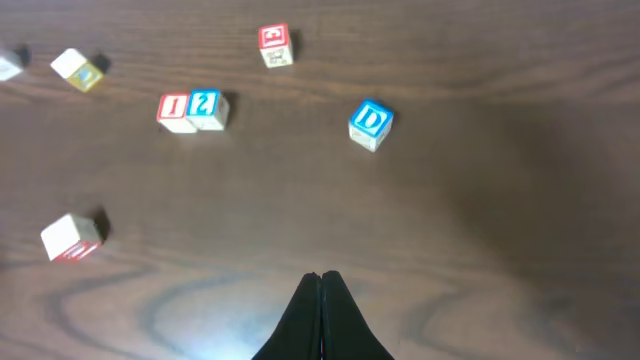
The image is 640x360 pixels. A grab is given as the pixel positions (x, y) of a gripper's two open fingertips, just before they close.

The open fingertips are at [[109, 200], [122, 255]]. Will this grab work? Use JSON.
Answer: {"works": false, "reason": "misses"}

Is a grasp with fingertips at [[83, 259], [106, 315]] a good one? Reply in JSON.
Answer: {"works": false, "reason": "finger_hits_object"}

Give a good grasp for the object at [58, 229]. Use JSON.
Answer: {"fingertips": [[65, 274], [110, 230]]}

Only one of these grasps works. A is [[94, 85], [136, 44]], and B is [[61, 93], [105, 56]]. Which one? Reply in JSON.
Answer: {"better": "B", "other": "finger_hits_object"}

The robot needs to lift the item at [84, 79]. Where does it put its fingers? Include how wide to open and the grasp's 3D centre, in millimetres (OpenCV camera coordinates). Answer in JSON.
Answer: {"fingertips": [[62, 98], [104, 53]], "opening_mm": 72, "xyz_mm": [-276, -122, 380]}

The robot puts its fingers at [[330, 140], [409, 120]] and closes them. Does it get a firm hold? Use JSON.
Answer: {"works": true}

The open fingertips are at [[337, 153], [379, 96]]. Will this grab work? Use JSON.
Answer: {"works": true}

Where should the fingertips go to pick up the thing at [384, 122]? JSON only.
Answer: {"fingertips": [[347, 117], [393, 144]]}

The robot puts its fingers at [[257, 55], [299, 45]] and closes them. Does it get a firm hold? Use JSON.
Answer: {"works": true}

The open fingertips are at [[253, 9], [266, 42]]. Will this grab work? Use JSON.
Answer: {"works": false, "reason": "finger_hits_object"}

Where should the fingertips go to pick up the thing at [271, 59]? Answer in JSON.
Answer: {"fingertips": [[255, 54], [302, 48]]}

